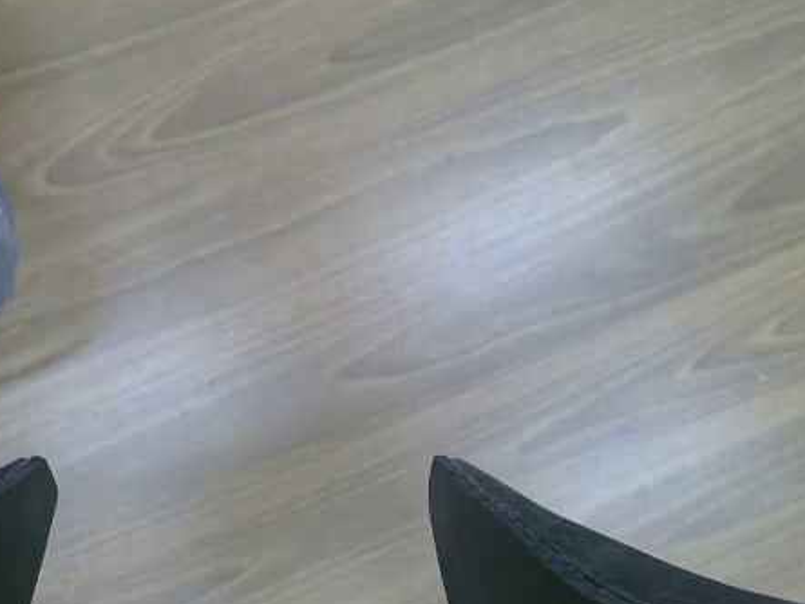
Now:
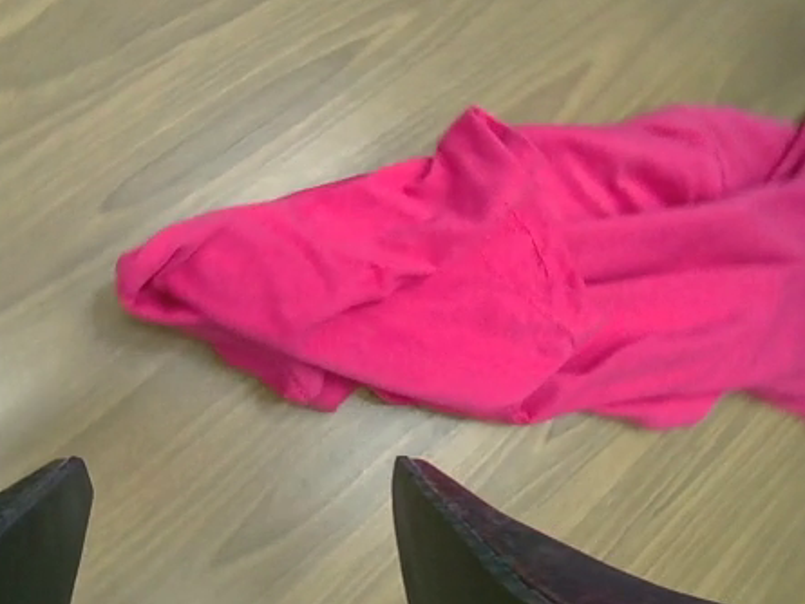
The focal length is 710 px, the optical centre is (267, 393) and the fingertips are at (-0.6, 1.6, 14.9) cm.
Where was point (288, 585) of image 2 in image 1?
[394, 418]
